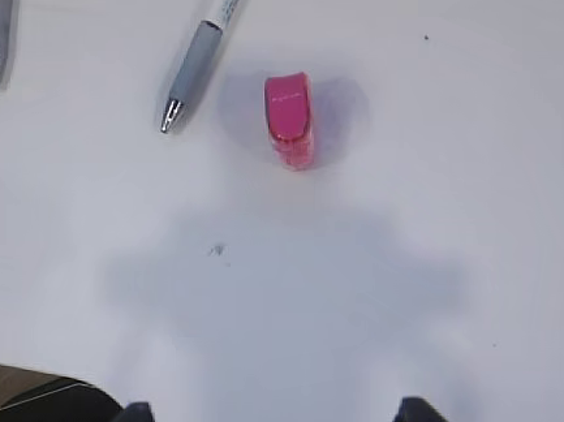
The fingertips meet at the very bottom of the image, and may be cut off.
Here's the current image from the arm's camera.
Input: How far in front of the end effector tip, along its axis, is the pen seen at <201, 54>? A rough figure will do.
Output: 0.22m
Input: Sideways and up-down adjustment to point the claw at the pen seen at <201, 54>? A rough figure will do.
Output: Left by 0.03m; up by 0.05m
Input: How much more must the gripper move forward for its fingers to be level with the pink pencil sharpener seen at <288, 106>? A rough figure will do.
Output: 0.18m
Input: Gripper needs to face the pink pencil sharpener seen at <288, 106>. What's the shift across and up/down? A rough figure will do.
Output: Right by 0.01m; up by 0.03m
